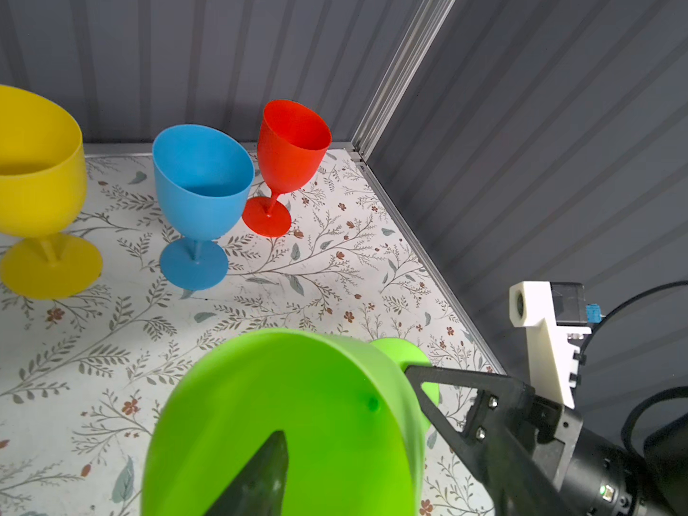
How far apart are the fingertips and the red plastic goblet at (299, 150)?
(1) 476mm (2) 339mm
=> 2
Sideways adjustment for the yellow plastic goblet at (8, 164)?
(1) 310mm left (2) 310mm right
=> 1
The blue plastic goblet at (204, 168) is on the left or the right of the end effector?
(1) left (2) right
=> 1
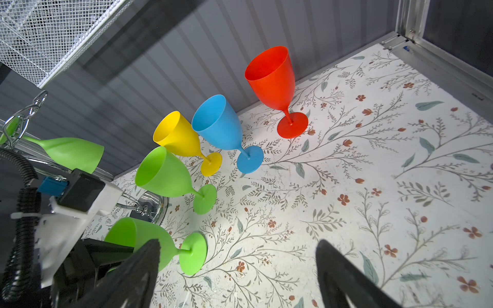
How far apart are the fingertips and the yellow plastic goblet at (175, 135)?
(1) 314mm (2) 196mm (3) 502mm (4) 803mm
=> 1
Sideways adjustment for the red plastic goblet at (271, 62)?
(1) 71mm right (2) 71mm left
=> 1
The blue plastic goblet at (216, 124) is on the left or the right of the end effector?
(1) right (2) left
=> 2
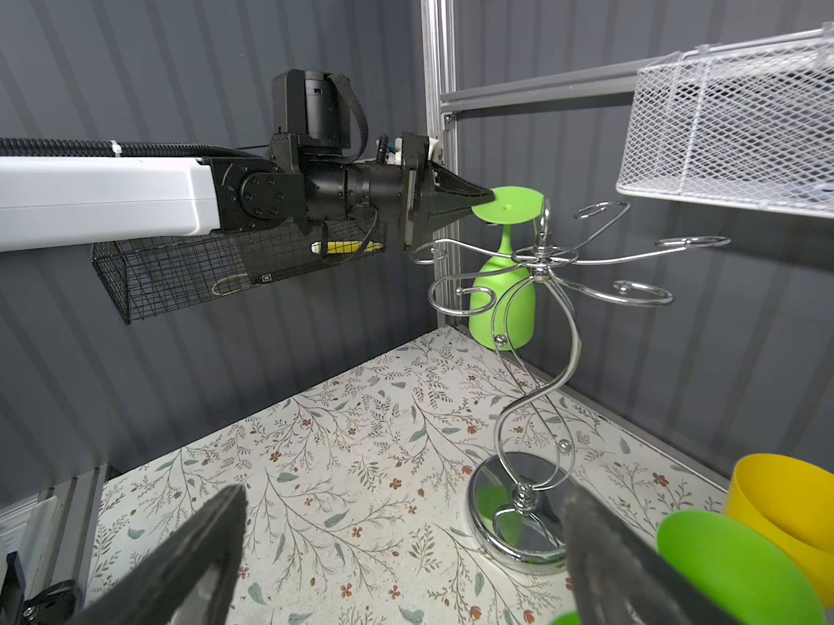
How far apart are the fingertips and the bowl at (817, 517)?
(1) 235mm (2) 411mm
=> 2
